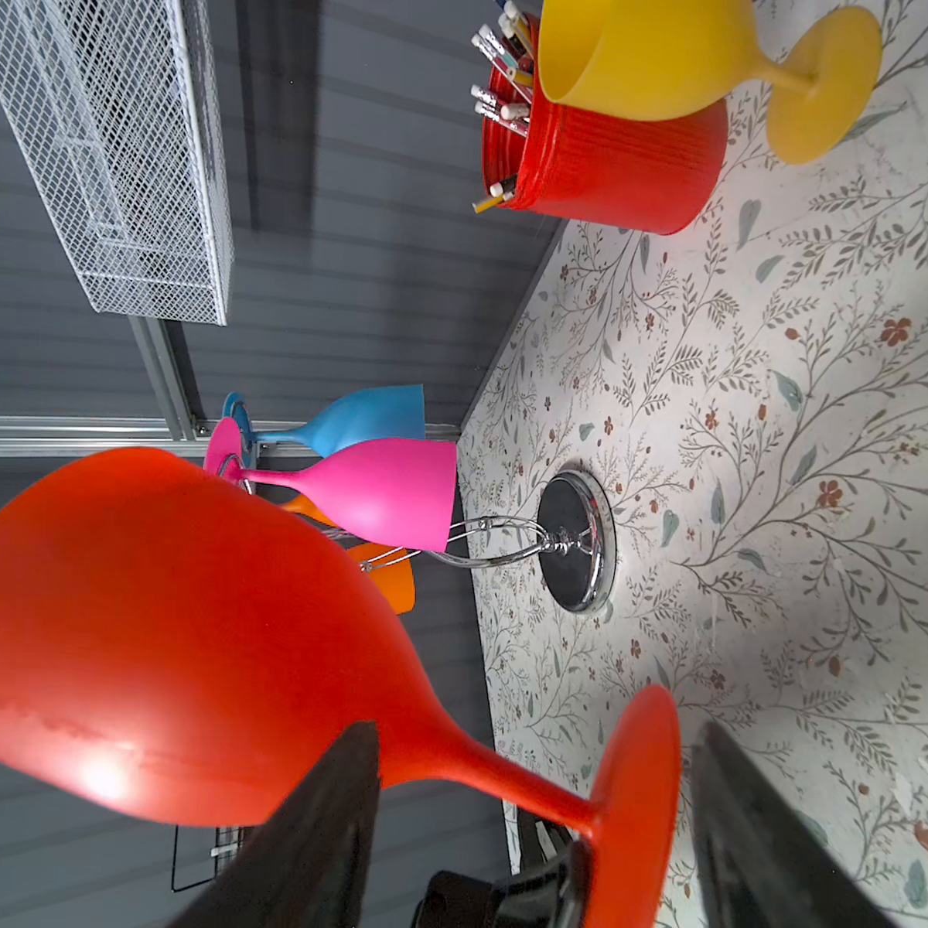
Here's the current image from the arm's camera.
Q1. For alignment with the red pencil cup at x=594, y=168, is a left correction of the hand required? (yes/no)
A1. No

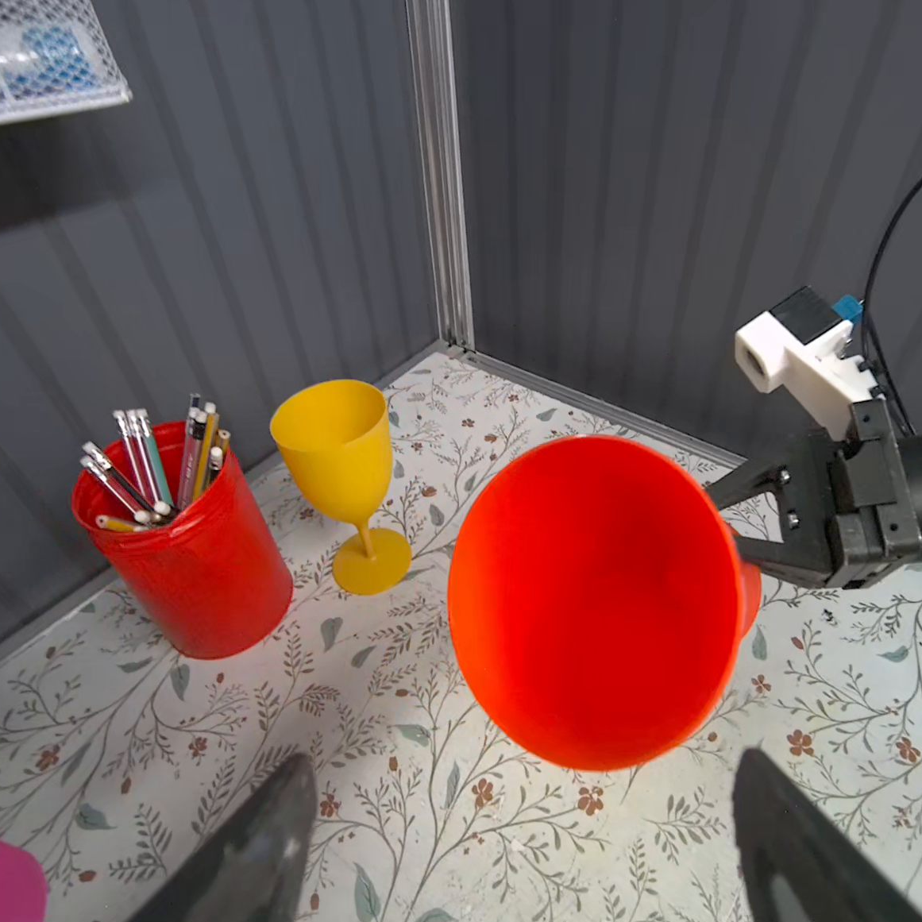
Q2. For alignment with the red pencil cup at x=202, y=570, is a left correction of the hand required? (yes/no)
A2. Yes

